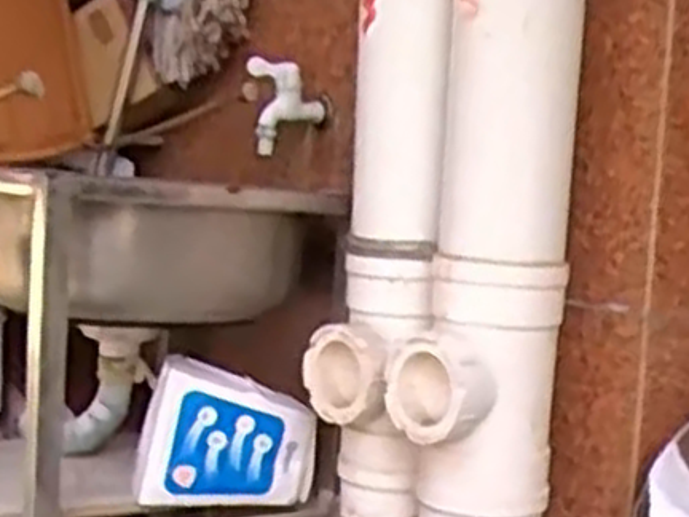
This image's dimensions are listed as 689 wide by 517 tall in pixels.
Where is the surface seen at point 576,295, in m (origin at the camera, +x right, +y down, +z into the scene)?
(0.206, 0.033, 1.041)

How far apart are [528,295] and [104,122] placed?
71.9 centimetres

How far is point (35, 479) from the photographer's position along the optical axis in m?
1.050

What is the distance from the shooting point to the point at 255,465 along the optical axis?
3.865 feet

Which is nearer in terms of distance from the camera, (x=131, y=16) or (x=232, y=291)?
(x=232, y=291)

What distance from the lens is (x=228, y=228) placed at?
117.9 centimetres

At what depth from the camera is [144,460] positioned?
1.183 metres

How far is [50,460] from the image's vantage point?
1048mm

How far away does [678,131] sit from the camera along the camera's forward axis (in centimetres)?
99.8

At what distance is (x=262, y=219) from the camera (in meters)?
1.196

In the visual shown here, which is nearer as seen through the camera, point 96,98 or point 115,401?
point 115,401

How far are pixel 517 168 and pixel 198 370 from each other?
38.7 cm

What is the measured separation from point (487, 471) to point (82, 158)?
0.765 metres

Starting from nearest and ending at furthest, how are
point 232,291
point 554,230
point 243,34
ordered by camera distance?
point 554,230 < point 232,291 < point 243,34

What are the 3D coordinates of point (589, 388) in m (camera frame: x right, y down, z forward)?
(0.219, 0.116, 1.045)

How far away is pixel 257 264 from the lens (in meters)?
1.208

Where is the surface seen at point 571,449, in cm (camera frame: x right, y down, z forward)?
(20.7, 17.3, 106.0)

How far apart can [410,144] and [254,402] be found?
303 millimetres

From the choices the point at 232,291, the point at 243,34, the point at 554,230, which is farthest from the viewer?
the point at 243,34

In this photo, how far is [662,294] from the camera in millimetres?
1022

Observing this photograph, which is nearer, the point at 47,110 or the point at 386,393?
the point at 386,393

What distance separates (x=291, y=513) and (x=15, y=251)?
384 millimetres

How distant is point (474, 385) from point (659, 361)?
18.4cm
